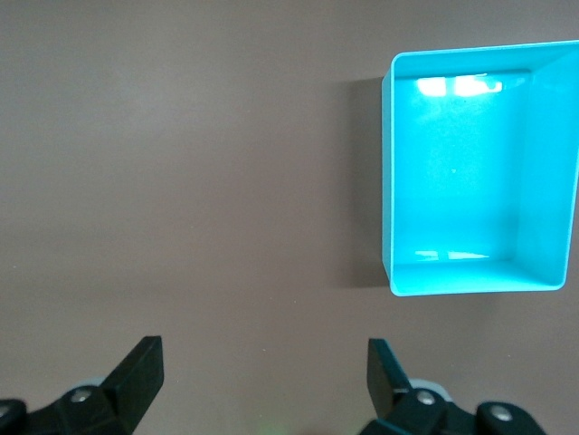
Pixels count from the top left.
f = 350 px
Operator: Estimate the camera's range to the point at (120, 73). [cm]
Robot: 54.1 centimeters
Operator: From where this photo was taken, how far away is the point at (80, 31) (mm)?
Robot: 530 millimeters
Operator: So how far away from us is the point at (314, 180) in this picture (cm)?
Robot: 56.4 centimeters
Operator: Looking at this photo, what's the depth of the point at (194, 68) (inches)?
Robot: 21.1 inches
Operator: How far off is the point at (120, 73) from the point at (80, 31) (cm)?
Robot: 8.3 centimeters
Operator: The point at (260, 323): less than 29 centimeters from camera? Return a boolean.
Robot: false
